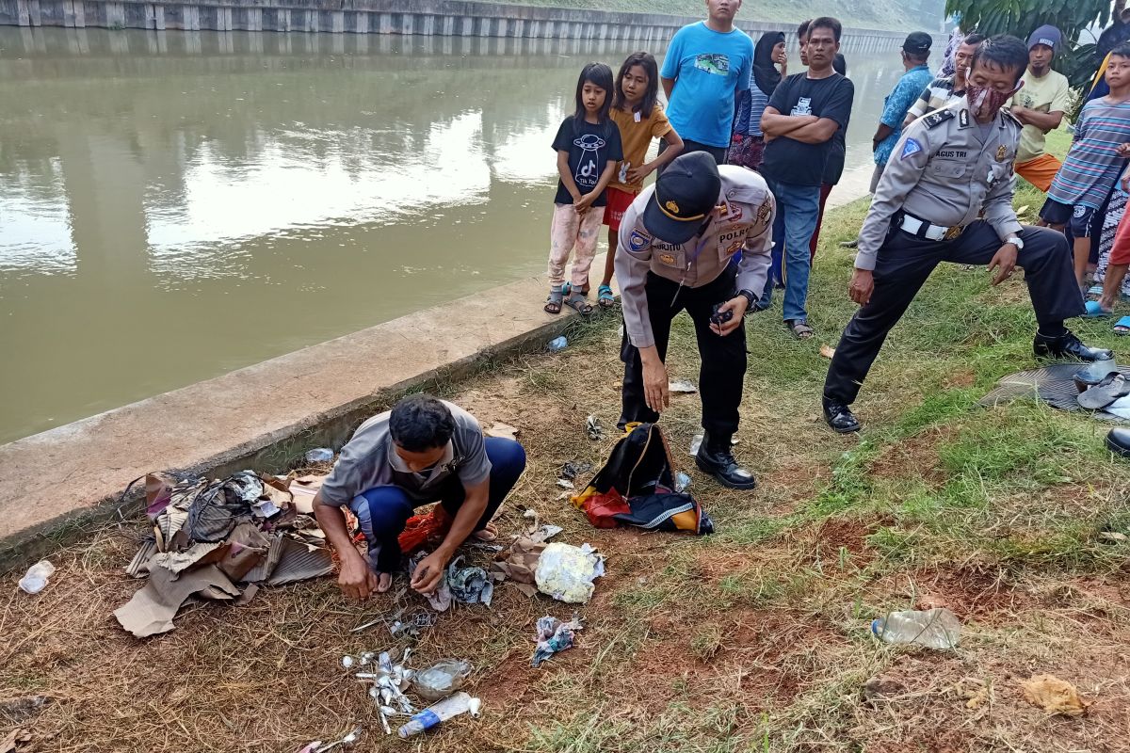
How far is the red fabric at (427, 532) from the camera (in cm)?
283.2
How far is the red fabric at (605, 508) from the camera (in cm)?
312.5
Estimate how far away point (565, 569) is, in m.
2.697
